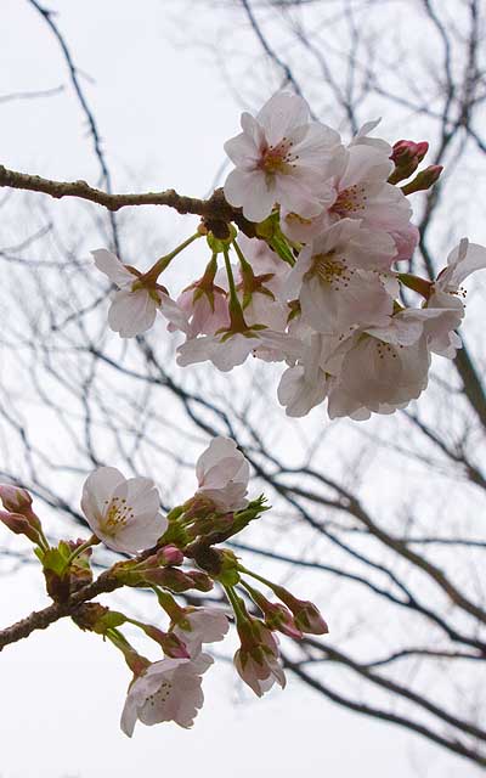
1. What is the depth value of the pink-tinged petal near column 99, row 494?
Approx. 33.6 cm
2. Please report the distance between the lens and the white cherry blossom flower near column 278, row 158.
Approx. 31.9 cm
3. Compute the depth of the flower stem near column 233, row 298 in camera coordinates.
Approx. 34.8 cm
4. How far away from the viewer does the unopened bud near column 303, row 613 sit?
Approx. 34.8 cm
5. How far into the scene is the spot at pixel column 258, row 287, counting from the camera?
Approx. 35.8 cm
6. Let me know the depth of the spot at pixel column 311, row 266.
Approx. 31.4 cm
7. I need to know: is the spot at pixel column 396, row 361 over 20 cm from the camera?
Yes
